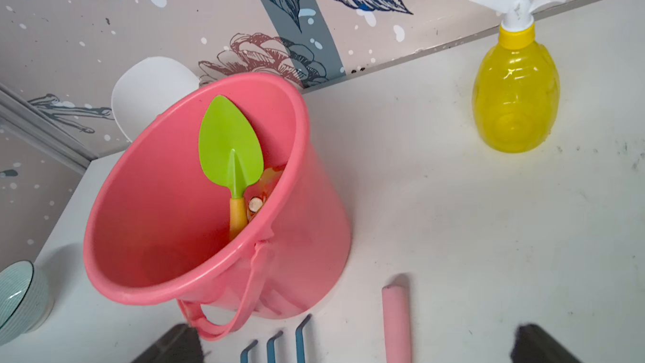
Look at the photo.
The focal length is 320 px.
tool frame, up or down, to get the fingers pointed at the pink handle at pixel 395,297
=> Down
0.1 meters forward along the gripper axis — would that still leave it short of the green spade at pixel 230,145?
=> Yes
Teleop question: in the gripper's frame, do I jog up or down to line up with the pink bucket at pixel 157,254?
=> Down
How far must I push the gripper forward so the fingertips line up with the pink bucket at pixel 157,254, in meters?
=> 0.170 meters
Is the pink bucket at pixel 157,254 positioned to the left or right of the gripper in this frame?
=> Left
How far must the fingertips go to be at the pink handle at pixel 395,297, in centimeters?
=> 23.2 centimeters
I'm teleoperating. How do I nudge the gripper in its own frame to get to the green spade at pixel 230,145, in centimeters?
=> Left 14.9 centimeters; down 6.5 centimeters; forward 27.1 centimeters
